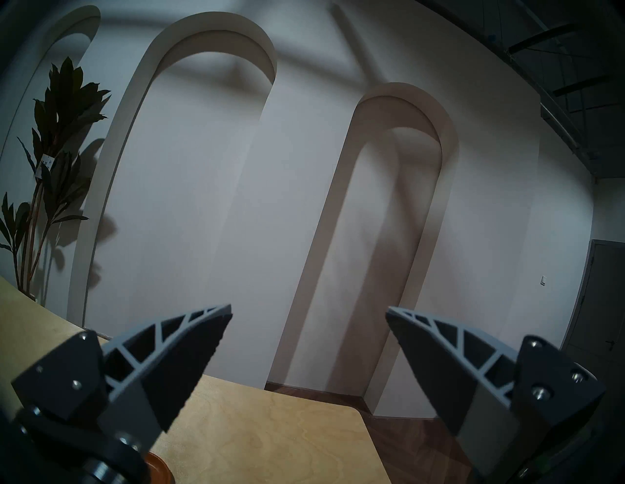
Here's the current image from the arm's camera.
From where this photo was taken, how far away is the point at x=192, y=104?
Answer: approx. 136 centimeters
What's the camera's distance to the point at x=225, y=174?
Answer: approx. 143 centimeters
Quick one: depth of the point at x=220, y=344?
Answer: approx. 133 centimeters
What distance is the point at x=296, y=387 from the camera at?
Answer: approx. 160 centimeters
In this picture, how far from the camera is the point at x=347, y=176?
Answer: approx. 158 centimeters
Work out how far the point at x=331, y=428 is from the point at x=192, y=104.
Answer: approx. 172 centimeters
